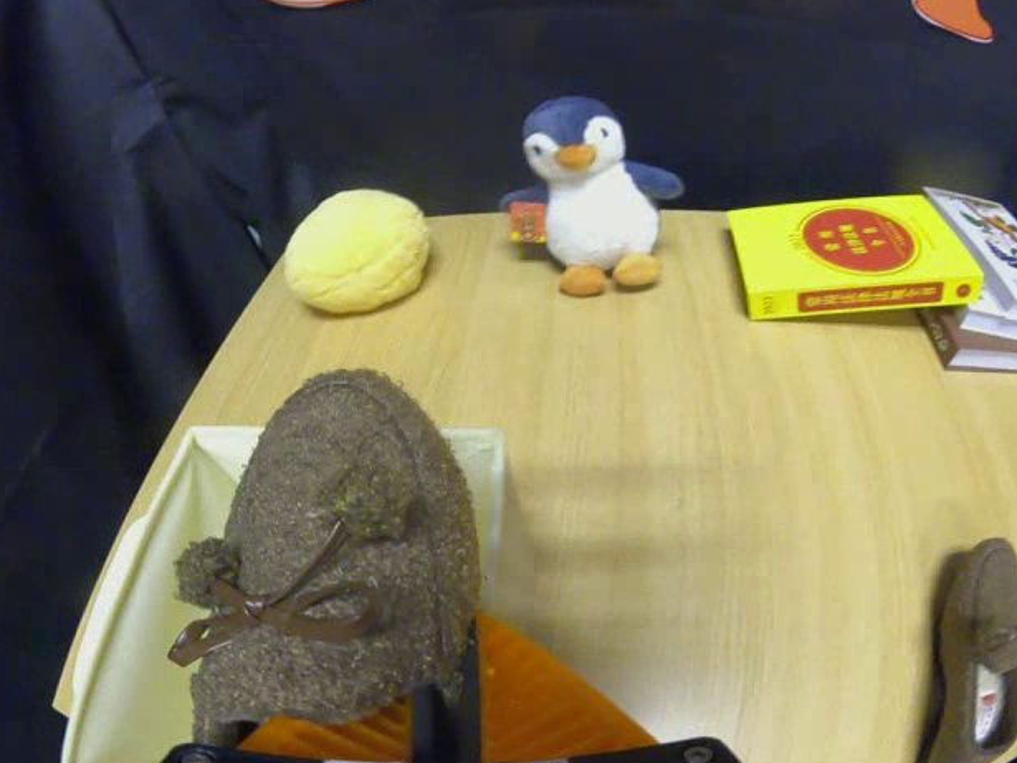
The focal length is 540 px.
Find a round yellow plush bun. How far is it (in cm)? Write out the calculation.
Location: (358, 247)
Endpoints: (285, 250), (429, 250)
Apparent size = 429 - 285 = 144 px
Actual size ~ 15.5 cm
Distance = focal length * actual size / apparent size = 540 * 15.5 / 144 = 58.1 cm
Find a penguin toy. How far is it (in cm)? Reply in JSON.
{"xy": [601, 189], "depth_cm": 48.5}
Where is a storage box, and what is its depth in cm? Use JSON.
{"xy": [131, 689], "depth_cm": 21.1}
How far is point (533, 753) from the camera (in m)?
0.08
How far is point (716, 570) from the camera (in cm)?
32.9
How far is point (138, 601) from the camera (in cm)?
23.5
